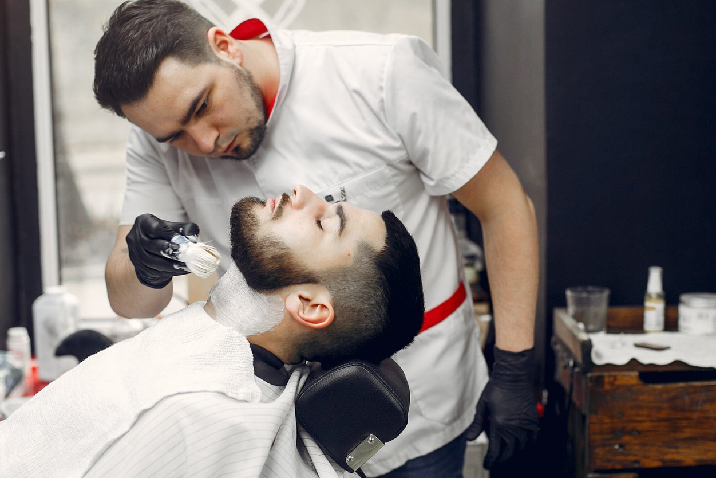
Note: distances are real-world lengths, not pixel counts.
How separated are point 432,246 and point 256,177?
408 mm

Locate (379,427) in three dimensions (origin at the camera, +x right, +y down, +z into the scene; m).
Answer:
(0.03, 0.29, 1.20)

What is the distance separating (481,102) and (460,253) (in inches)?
42.3

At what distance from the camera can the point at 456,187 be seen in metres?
1.60

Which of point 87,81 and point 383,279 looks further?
point 87,81

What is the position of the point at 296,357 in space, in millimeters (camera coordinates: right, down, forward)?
(-107, 207, 1350)

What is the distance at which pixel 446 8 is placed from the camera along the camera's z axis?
2764 millimetres

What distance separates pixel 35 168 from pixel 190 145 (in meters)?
1.36

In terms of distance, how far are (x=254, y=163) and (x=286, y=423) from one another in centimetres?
63

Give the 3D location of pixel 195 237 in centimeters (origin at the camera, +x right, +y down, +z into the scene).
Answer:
(-28, 0, 136)

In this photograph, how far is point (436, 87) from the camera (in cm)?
160

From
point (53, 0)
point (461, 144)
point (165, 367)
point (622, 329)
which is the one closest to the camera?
point (165, 367)

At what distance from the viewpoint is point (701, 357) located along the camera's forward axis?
1.82m

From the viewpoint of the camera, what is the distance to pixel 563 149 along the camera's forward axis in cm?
215

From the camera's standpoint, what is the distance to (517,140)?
2416mm

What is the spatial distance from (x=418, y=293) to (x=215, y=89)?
536 millimetres

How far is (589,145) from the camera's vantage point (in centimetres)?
215

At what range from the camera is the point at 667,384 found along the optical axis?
5.90 feet

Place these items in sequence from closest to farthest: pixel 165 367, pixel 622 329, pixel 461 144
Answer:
pixel 165 367 → pixel 461 144 → pixel 622 329

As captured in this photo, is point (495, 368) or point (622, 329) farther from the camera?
point (622, 329)

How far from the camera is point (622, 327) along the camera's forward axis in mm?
2125

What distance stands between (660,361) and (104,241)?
6.19 ft

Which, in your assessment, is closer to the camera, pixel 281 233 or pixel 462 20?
pixel 281 233
